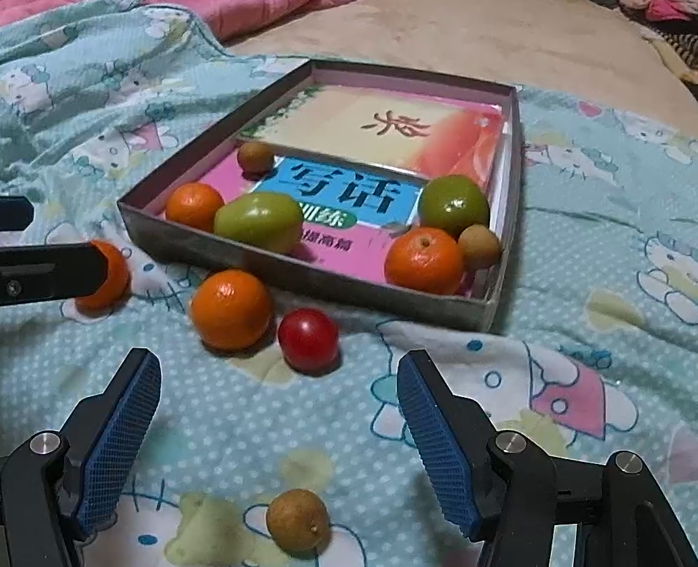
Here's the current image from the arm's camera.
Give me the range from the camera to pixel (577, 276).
226 mm
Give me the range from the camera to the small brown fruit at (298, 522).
138 mm
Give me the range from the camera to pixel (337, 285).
201 mm
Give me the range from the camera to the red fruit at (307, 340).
190 mm
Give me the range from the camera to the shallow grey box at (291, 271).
206 mm
